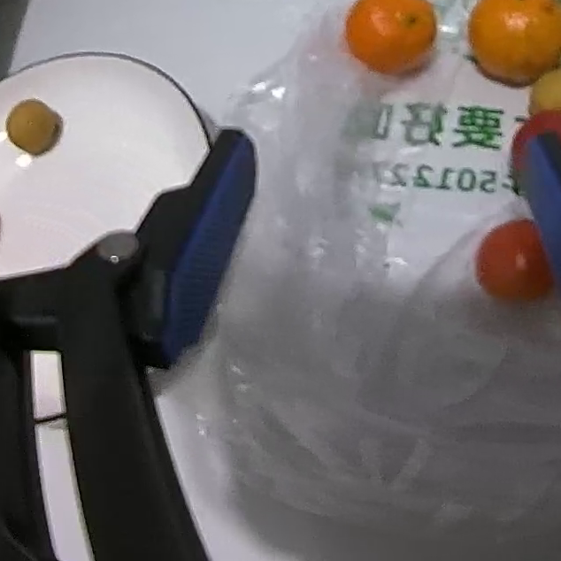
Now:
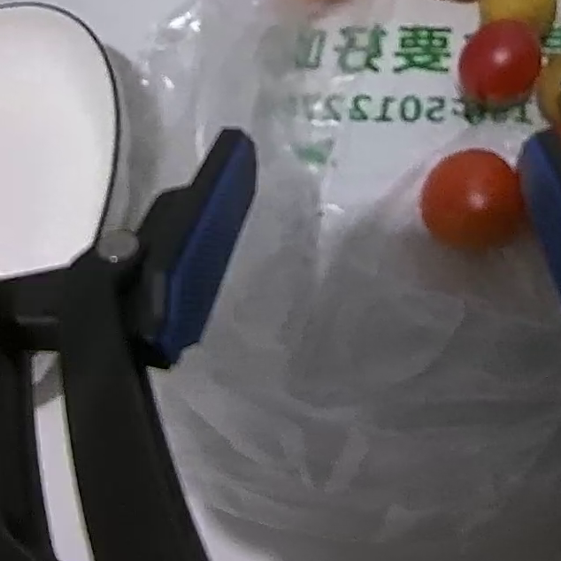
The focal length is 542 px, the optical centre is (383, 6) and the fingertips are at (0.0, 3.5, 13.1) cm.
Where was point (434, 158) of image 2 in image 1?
[487, 224]
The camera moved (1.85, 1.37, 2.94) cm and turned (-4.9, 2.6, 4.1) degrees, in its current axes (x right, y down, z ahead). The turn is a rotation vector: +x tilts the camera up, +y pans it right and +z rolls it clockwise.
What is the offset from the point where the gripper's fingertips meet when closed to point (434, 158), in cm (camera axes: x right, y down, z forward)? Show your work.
Same point in image 1: (487, 224)
Lens distortion: too large to triangulate
Estimated depth ~ 16.5 cm
Right of the camera ~ 1.6 cm
Down from the camera ~ 4.8 cm
Offset = (right, down, depth) - fingertips = (1.6, 4.8, 16.5) - (0.0, 3.5, 13.1) = (1.6, 1.3, 3.4) cm
Between the fingers? no
